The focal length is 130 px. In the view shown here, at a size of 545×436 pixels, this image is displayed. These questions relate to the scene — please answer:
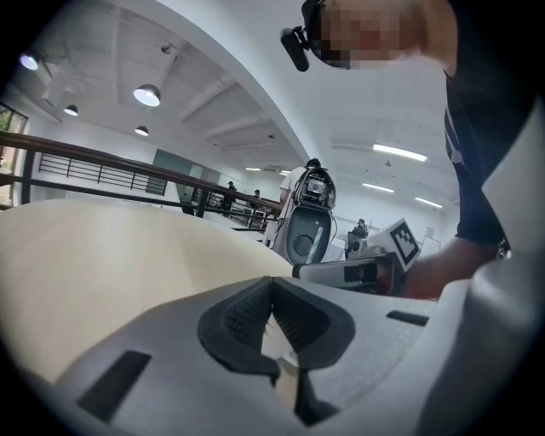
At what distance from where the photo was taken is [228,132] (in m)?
4.580

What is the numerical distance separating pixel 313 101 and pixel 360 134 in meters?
1.762

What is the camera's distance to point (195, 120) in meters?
3.950

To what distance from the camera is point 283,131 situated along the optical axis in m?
1.787

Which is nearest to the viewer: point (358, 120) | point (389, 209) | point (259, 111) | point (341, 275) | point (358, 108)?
point (341, 275)

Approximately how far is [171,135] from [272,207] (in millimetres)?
5772

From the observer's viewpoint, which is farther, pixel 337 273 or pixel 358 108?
pixel 358 108

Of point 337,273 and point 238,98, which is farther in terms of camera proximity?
point 238,98

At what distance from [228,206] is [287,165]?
3.241 m

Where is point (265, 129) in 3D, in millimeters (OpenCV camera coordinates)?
(-244, -2981, 3942)

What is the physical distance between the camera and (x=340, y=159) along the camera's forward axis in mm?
4191

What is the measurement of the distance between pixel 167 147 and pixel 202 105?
2.510 metres

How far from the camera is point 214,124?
4190 mm

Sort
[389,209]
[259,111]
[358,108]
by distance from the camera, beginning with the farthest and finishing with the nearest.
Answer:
[389,209] > [259,111] > [358,108]

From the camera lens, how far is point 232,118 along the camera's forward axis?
11.987 feet

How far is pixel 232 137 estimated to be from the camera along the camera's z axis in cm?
495.1

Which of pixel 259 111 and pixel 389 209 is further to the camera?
pixel 389 209

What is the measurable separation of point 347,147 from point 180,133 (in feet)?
21.266

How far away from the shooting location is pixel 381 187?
3977 mm

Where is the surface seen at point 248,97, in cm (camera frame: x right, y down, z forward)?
(-62.5, -308.9, 260.4)

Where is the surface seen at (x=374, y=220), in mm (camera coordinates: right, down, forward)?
(4271, 198, 4575)

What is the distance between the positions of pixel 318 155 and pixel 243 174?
534.6 cm

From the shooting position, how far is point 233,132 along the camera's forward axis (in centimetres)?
451.8
